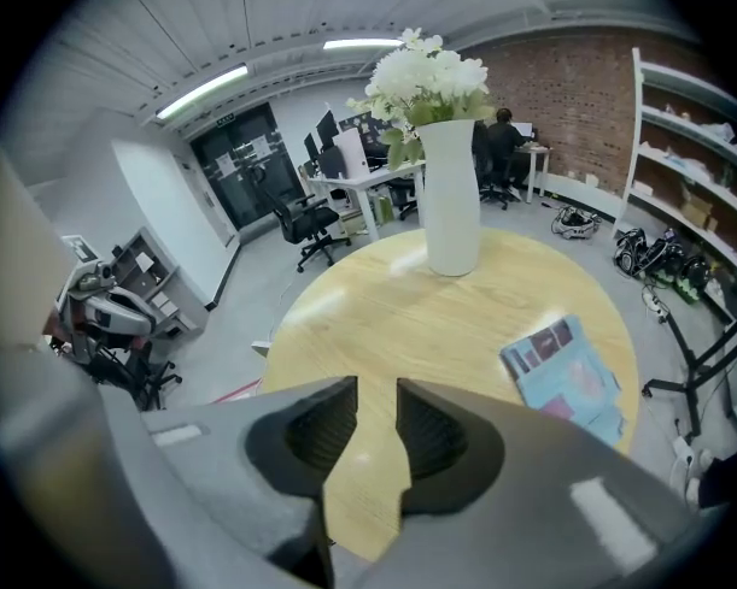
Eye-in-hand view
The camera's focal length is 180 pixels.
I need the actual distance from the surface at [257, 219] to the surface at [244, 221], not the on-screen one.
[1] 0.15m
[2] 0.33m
2
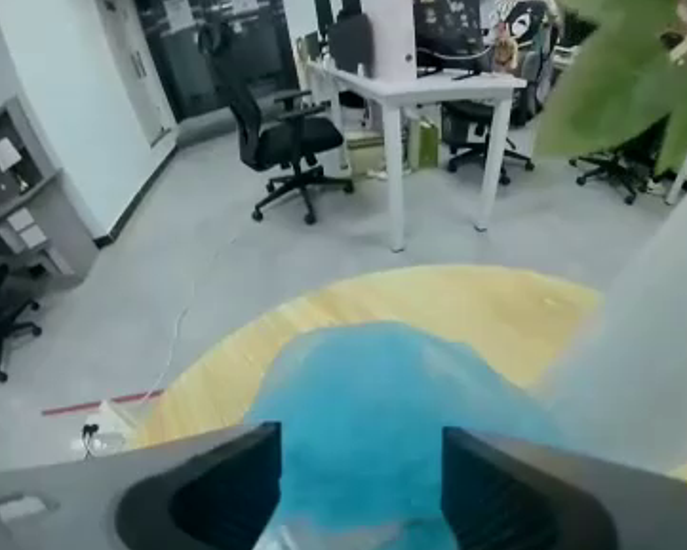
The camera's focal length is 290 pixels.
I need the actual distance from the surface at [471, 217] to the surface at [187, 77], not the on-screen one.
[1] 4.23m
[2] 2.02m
1
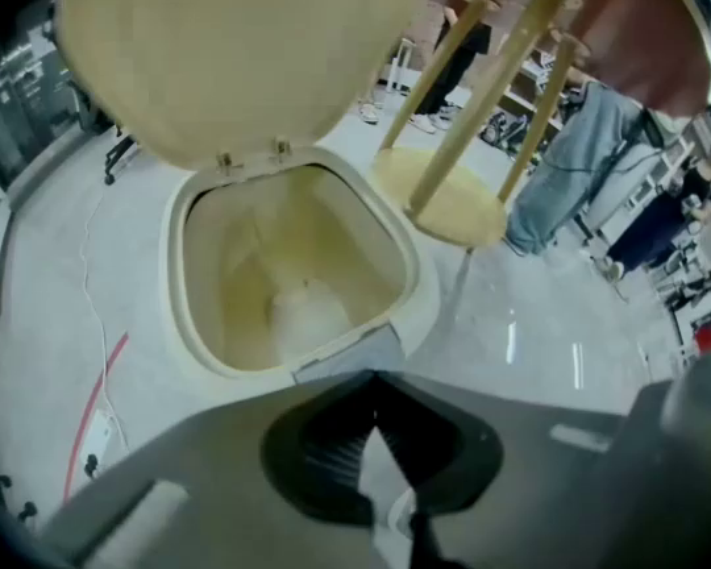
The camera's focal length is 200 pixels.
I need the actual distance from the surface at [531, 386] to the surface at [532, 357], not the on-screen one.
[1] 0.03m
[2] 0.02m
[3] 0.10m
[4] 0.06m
3
